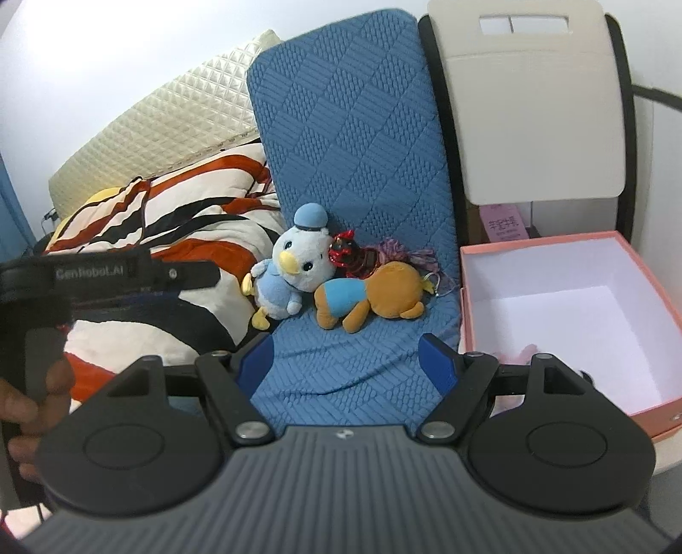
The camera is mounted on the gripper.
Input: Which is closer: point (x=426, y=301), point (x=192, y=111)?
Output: point (x=426, y=301)
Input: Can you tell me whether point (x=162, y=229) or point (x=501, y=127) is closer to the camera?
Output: point (x=501, y=127)
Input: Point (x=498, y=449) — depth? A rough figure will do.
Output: 2 in
